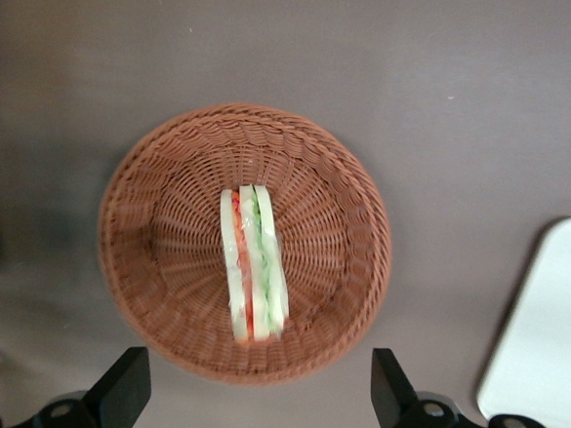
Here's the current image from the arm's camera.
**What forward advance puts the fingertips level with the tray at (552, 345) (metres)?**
0.255 m

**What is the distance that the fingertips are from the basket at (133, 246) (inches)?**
11.7 in

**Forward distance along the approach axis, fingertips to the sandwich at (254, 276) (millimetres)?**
174 mm

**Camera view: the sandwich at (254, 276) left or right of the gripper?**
left

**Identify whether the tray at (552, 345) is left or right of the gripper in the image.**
right

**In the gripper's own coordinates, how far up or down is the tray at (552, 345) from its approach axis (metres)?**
down 0.124 m

